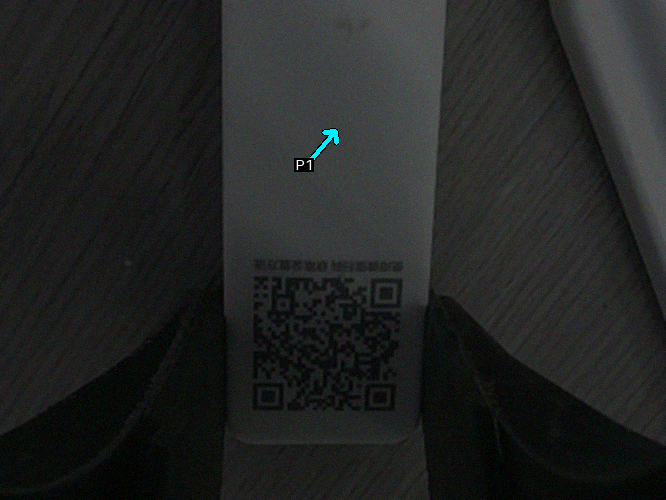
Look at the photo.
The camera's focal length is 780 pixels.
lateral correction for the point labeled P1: 0.2 cm to the right
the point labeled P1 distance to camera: 12.3 cm
